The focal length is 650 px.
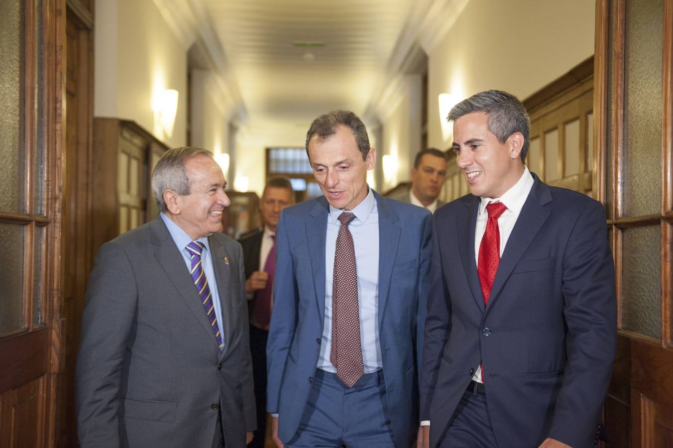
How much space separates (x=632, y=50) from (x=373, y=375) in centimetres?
150

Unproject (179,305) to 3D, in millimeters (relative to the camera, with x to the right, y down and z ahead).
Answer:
(-602, 314, 2498)

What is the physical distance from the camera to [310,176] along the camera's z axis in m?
20.5

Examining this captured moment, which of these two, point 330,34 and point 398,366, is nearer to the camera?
point 398,366

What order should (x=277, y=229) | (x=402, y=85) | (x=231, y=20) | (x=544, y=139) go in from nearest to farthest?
(x=277, y=229)
(x=544, y=139)
(x=231, y=20)
(x=402, y=85)

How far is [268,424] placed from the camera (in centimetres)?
623

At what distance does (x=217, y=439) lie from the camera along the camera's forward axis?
100 inches

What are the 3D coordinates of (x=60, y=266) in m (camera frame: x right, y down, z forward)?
(-1.05, 0.16, 2.48)

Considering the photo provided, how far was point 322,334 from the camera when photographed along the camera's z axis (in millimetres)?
2496

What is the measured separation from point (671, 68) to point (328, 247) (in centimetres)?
134

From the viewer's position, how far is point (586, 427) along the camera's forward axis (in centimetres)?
192

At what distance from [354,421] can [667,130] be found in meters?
1.46

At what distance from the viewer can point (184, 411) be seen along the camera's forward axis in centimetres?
245

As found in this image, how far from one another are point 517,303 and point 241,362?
1.23m

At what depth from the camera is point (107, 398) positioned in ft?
7.54

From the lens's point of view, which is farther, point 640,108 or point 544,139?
point 544,139

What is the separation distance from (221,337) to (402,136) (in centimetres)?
1014

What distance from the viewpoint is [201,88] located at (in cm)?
1161

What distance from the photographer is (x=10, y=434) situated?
2164 millimetres

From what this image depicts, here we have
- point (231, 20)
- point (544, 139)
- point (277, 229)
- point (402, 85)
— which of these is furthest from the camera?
point (402, 85)

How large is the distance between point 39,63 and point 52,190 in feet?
1.55

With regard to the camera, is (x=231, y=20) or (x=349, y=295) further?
(x=231, y=20)

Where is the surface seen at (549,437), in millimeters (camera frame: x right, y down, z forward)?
(635, 638, 1944)
